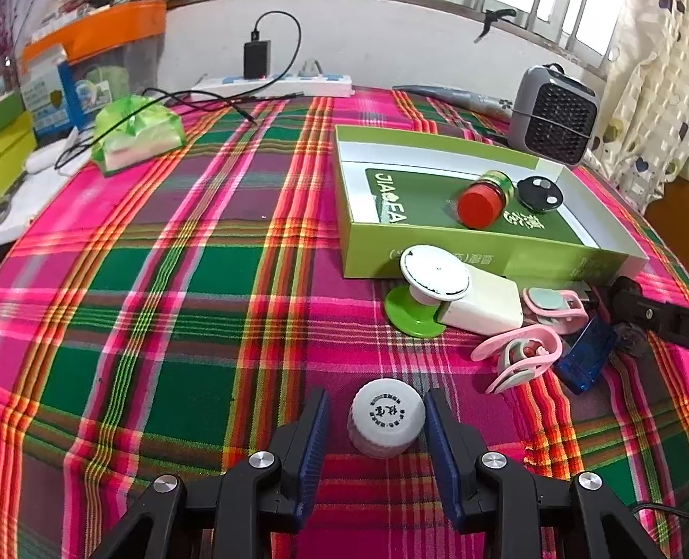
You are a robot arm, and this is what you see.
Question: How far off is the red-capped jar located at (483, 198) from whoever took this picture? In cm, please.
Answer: 19.7 cm.

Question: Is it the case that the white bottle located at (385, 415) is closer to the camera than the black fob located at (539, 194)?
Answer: Yes.

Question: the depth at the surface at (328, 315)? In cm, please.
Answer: 15.6 cm.

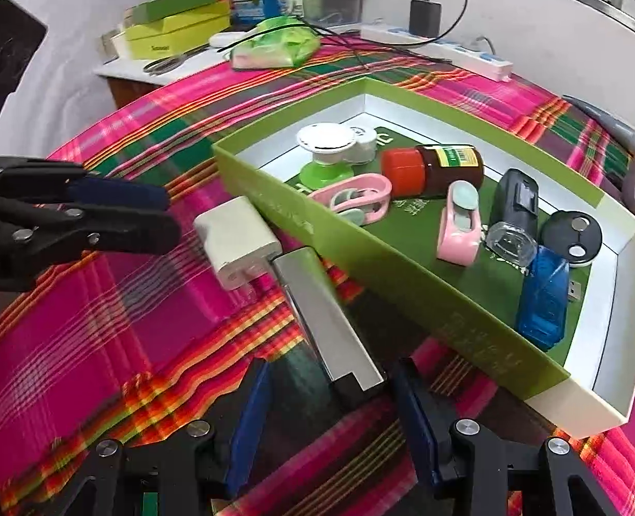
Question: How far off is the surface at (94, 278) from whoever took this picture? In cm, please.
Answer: 16.2 cm.

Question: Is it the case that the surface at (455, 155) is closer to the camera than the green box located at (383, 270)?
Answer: No.

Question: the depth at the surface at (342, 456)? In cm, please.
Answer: 10.1 cm.

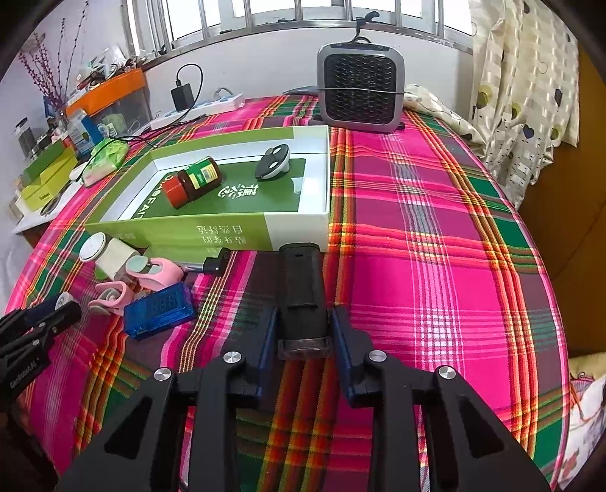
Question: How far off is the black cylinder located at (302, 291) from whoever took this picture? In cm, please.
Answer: 11.9 cm.

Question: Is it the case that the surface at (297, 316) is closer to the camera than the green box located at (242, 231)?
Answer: Yes.

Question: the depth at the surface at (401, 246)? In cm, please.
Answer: 15.6 cm.

